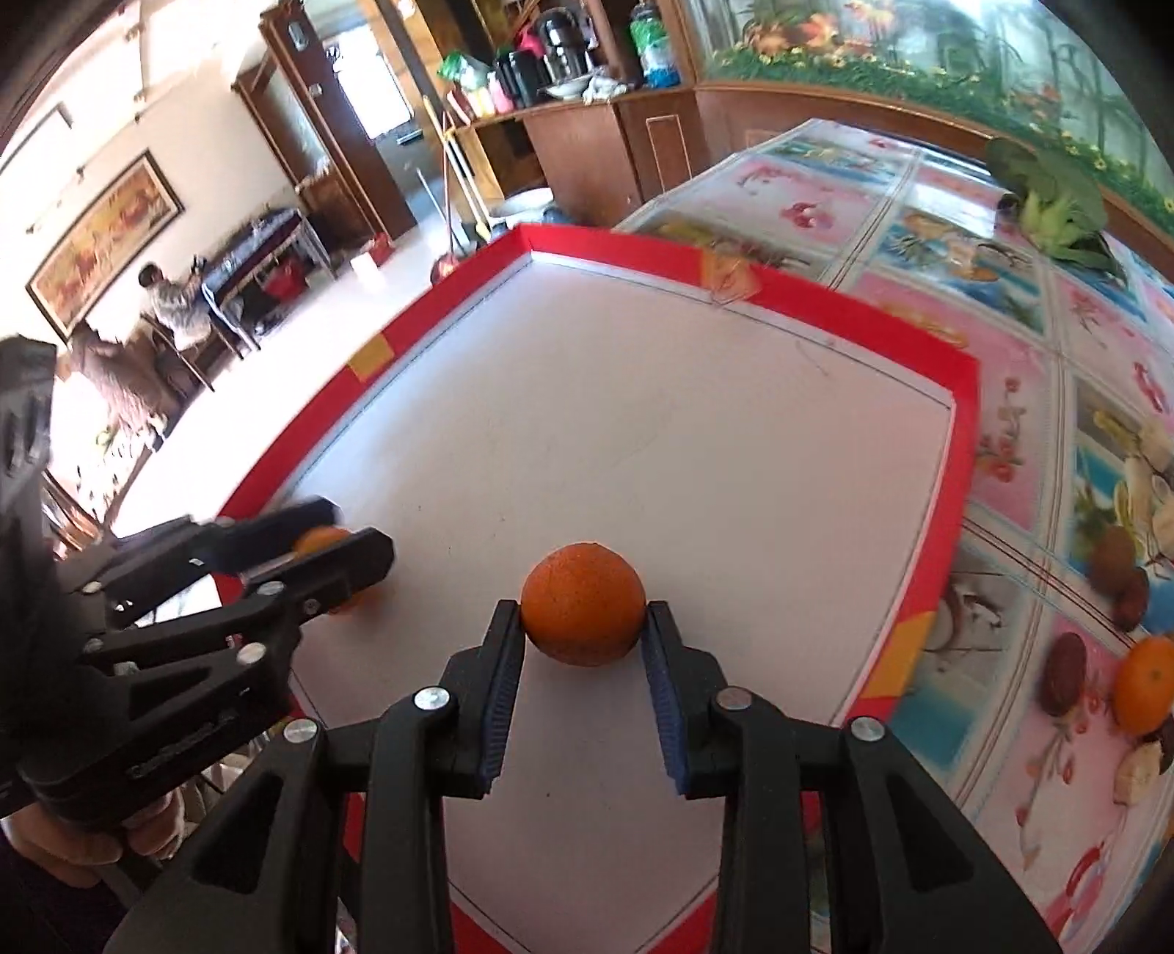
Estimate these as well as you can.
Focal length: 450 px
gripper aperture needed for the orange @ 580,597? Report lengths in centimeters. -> About 3.1 centimeters.
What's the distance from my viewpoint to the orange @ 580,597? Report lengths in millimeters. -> About 105 millimeters.
